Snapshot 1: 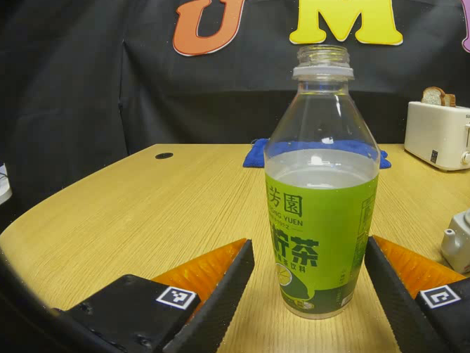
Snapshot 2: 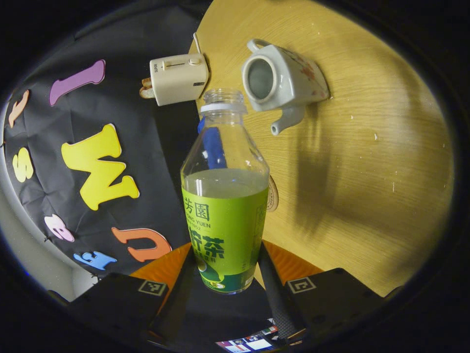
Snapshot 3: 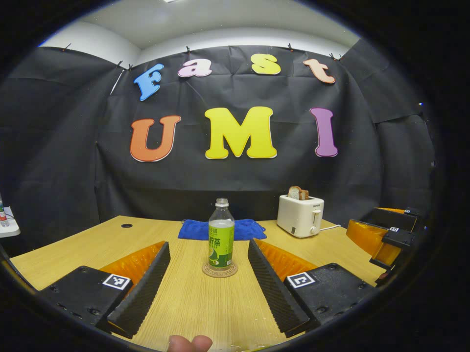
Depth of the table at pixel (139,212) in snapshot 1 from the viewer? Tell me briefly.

12.8 inches or so.

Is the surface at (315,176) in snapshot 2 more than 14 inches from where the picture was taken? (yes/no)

no

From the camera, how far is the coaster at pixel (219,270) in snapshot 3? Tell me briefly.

11.9 inches or so.

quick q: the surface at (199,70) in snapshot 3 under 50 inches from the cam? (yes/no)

yes

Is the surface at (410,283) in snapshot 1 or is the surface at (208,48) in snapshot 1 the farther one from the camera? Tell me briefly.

The surface at (208,48) in snapshot 1, I'd say.

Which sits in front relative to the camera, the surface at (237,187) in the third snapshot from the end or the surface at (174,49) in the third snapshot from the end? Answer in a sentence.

The closer one is the surface at (237,187) in the third snapshot from the end.

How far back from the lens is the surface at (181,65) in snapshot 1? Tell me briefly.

Estimated at 25.0 inches.

